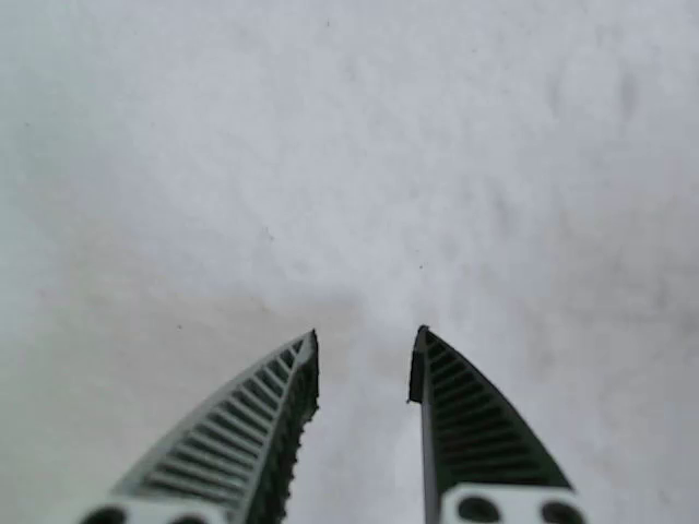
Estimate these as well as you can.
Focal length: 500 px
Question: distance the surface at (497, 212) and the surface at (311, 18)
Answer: 0.076 m

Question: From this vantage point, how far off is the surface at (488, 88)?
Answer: 0.141 m

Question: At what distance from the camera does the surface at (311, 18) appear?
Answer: 0.141 m

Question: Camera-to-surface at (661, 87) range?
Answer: 0.140 m

